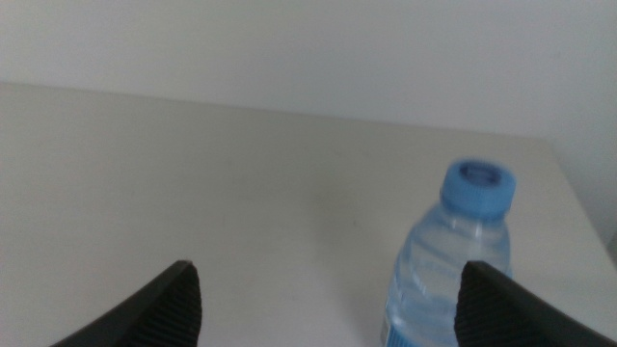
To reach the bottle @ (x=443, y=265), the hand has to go right.
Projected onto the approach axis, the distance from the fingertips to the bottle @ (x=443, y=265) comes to 3.1 inches.
